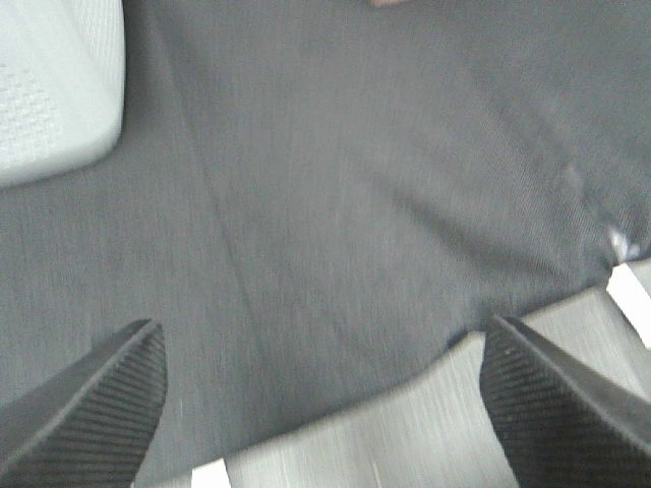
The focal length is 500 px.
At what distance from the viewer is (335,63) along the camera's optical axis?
502 mm

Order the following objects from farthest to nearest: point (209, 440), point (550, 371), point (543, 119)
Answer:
point (543, 119) → point (209, 440) → point (550, 371)

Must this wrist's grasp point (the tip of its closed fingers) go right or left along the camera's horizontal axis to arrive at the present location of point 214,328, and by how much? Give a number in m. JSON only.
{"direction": "left", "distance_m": 0.078}

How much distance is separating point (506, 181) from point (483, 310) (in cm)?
12.6

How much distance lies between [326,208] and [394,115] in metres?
0.127

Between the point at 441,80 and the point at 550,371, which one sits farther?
the point at 441,80

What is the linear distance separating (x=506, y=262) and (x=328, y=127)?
0.635 ft

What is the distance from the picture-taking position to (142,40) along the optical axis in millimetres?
510

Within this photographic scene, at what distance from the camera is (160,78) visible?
48.4cm

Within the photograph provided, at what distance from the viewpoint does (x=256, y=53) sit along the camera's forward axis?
506mm

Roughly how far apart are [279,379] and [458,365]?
12.4 cm

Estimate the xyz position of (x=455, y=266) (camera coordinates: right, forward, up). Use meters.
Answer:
(0.101, 0.388, -0.035)

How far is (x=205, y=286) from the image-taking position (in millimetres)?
375

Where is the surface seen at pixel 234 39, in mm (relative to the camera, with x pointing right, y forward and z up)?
(-91, 515, 187)

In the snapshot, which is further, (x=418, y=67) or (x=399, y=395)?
(x=418, y=67)

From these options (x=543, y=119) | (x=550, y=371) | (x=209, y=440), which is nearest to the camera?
(x=550, y=371)

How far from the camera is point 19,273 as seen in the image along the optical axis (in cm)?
38.1

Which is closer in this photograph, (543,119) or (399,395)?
(399,395)

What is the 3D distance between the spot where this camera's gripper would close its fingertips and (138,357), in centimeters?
4.2

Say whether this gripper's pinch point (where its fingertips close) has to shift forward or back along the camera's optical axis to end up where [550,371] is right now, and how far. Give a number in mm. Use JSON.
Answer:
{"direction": "back", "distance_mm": 29}

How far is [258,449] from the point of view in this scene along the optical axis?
1.062 feet

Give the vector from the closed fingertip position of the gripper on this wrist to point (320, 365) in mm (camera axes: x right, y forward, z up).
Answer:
(-2, 223, -67)

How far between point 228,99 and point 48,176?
0.167 m

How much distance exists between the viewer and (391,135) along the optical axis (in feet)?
1.514

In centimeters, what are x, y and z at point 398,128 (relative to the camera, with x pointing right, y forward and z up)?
(6.9, 46.6, 8.7)

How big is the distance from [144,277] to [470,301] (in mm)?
244

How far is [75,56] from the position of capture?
341 mm
